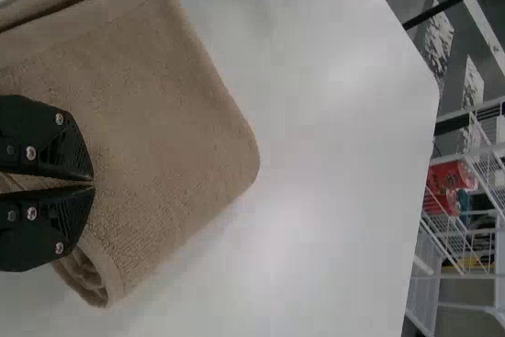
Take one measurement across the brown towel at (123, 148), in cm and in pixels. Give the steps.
Actual size ≈ 17.6 cm
Edges: (47, 14), (179, 245)
Apparent size = √((179 − 47)² + (245 − 14)²) = 266 px
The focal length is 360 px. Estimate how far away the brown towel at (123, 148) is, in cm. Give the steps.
Depth = focal length × actual size ÷ apparent size = 360 × 17.6 ÷ 266 = 23.8 cm
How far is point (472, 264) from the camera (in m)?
2.02
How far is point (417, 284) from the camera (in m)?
1.88
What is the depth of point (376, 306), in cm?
43.2
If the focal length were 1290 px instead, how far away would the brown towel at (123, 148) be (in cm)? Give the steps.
Depth = focal length × actual size ÷ apparent size = 1290 × 17.6 ÷ 266 = 85.4 cm
